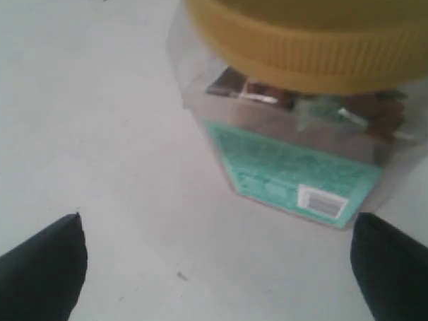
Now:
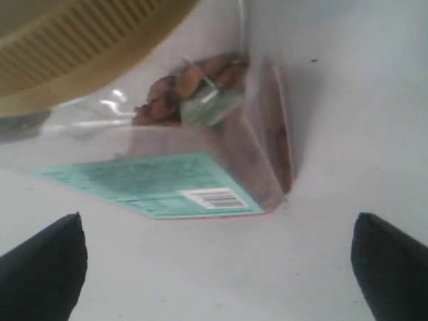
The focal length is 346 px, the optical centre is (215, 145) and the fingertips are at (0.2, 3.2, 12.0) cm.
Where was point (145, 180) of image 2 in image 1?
[288, 166]
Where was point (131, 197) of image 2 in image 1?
[251, 172]
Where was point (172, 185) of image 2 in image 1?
[303, 179]
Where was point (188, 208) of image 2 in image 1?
[282, 198]
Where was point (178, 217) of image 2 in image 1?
[259, 200]
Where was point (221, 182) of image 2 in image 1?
[350, 194]
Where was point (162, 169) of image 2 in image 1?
[319, 166]
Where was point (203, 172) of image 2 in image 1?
[348, 181]
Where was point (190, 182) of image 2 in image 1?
[323, 183]
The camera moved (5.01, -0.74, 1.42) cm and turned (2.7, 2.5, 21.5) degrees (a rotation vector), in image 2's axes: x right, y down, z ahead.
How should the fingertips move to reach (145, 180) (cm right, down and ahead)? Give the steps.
Same point in image 1: (288, 166)
Lens distortion: small
Without the rotation = (288, 166) rotated by (-2.7, -2.5, -21.5) degrees = (278, 156)
Shift in x = 278 - 145 = 133 px
Pixels from centre = 278 - 215 = 63 px
Depth = (focal length * move right - pixels from centre * move ahead) / shift = (346 * 5.01 - 63 * 1.42) / 133 = (1733.46 - 89.46) / 133 = 1644 / 133 = 12.4 cm
Right of the camera = (x - centre x) * depth / focal length = (145 - 215) * 12.4 / 346 = -2.5 cm
Down from the camera = (y - centre y) * depth / focal length = (180 - 145) * 12.4 / 346 = 1.3 cm
Offset = (right, down, depth) - fingertips = (-2.5, 1.3, 12.4) - (0.2, 3.2, 12.0) = (-2.7, -1.9, 0.4) cm
Between the fingers? maybe
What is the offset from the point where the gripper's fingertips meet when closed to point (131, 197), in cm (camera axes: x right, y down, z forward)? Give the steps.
Same point in image 1: (251, 172)
Lens distortion: small
Without the rotation = (251, 172) rotated by (-2.7, -2.5, -21.5) degrees = (247, 176)
Shift in x = 247 - 131 = 116 px
Pixels from centre = 247 - 215 = 32 px
Depth = (focal length * move right - pixels from centre * move ahead) / shift = (346 * 5.01 - 32 * 1.42) / 116 = (1733.46 - 45.44) / 116 = 1688.02 / 116 = 14.6 cm
Right of the camera = (x - centre x) * depth / focal length = (131 - 215) * 14.6 / 346 = -3.5 cm
Down from the camera = (y - centre y) * depth / focal length = (197 - 145) * 14.6 / 346 = 2.2 cm
Offset = (right, down, depth) - fingertips = (-3.5, 2.2, 14.6) - (0.2, 3.2, 12.0) = (-3.7, -1.0, 2.6) cm
Between the fingers? no
